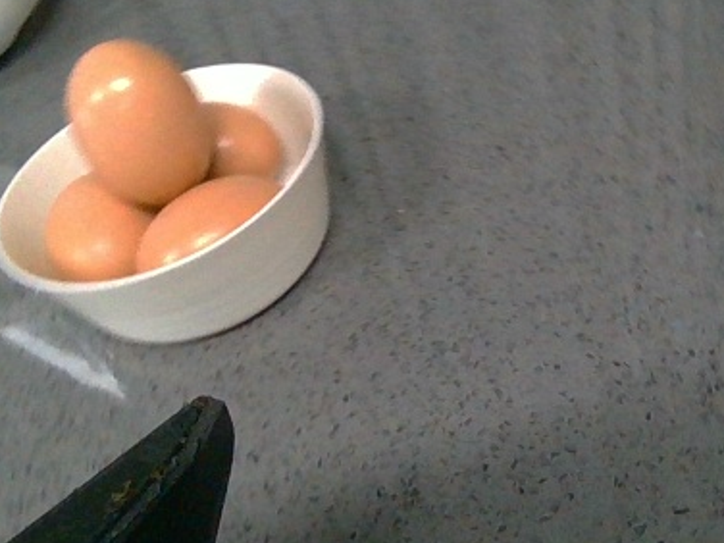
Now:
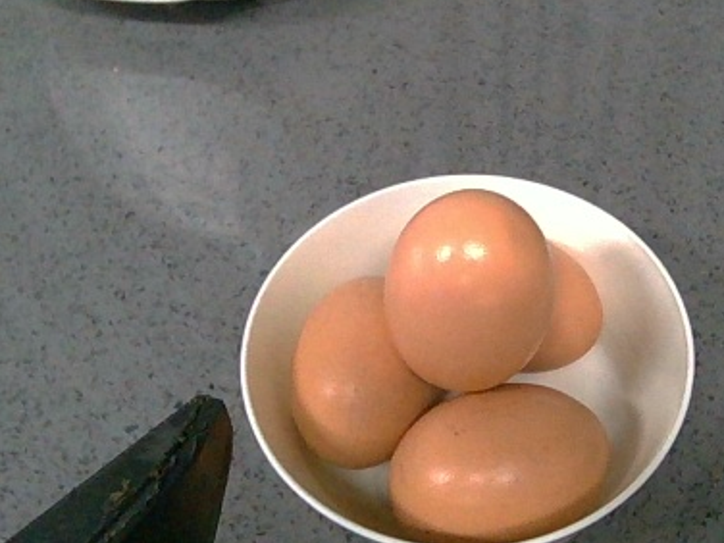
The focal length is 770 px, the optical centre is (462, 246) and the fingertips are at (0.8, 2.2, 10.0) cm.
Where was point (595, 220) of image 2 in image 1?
[245, 74]
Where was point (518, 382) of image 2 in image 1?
[214, 184]
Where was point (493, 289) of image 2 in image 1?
[142, 104]
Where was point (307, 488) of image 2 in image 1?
[70, 284]
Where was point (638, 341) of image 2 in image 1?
[302, 138]
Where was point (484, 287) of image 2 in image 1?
[134, 105]
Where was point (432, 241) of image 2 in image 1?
[85, 94]
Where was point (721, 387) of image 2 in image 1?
[393, 160]
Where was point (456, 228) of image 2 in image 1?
[98, 76]
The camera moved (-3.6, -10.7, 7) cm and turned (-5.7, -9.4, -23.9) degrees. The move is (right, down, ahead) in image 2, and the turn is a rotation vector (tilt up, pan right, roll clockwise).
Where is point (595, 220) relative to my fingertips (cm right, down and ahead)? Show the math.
Same point in image 1: (245, 74)
Lens distortion: small
With the camera's turn undone = (245, 74) rotated by (5.7, 9.4, 23.9) degrees = (472, -50)
Disparity in y = -50 - 220 = -270 px
Pixels from centre = -50 - 246 = -296 px
Depth = (focal length * move down - pixels from centre * move ahead) / disparity = (770 * (-10.7) - (-296) * 7) / (-270) = (-8239 - (-2072)) / (-270) = -6167 / (-270) = 22.8 cm
Right of the camera = (x - centre x) * depth / focal length = (595 - 462) * 22.8 / 770 = 3.9 cm
Down from the camera = (y - centre y) * depth / focal length = (220 - 246) * 22.8 / 770 = -0.8 cm
From the fingertips = (right, down, depth) - fingertips = (3.9, -0.8, 22.8) - (0.8, 2.2, 10.0) = (3.1, -3.0, 12.8) cm
Would the fingertips close on that exact spot? no
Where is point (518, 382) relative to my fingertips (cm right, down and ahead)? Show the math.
Same point in image 1: (214, 184)
Lens distortion: small
With the camera's turn undone = (214, 184) rotated by (5.7, 9.4, 23.9) degrees = (402, 43)
Disparity in y = 43 - 382 = -339 px
Pixels from centre = 43 - 246 = -203 px
Depth = (focal length * move down - pixels from centre * move ahead) / disparity = (770 * (-10.7) - (-203) * 7) / (-339) = (-8239 - (-1421)) / (-339) = -6818 / (-339) = 20.1 cm
Right of the camera = (x - centre x) * depth / focal length = (518 - 462) * 20.1 / 770 = 1.5 cm
Down from the camera = (y - centre y) * depth / focal length = (382 - 246) * 20.1 / 770 = 3.6 cm
From the fingertips = (right, down, depth) - fingertips = (1.5, 3.6, 20.1) - (0.8, 2.2, 10.0) = (0.7, 1.4, 10.1) cm
Would the fingertips close on that exact spot? no
